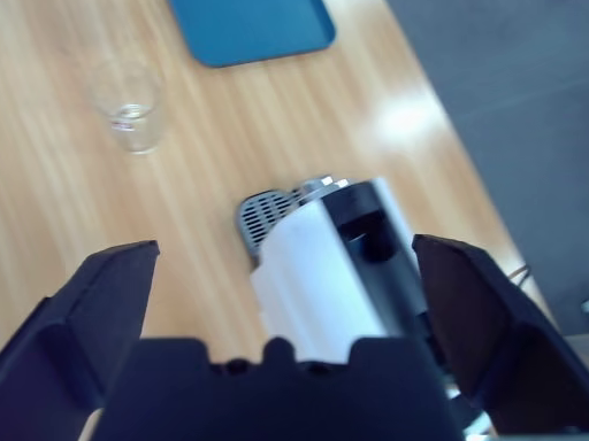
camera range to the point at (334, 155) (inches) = 20.4
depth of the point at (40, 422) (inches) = 2.4
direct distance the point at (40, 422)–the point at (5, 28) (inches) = 22.2
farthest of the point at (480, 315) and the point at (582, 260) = point at (582, 260)
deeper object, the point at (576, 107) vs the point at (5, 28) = point at (576, 107)
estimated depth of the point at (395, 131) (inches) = 22.3
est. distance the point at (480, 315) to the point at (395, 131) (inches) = 20.6
